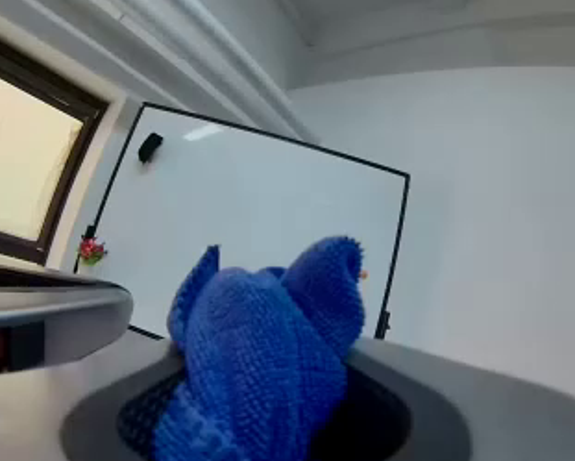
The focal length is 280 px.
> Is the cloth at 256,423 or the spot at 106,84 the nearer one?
The cloth at 256,423.
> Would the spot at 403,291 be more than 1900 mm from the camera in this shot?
Nope.
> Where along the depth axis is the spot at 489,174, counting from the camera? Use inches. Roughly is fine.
48 in.
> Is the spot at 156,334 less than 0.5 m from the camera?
Nope.
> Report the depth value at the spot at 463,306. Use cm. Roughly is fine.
117 cm.
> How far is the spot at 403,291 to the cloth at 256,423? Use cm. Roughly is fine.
141 cm.
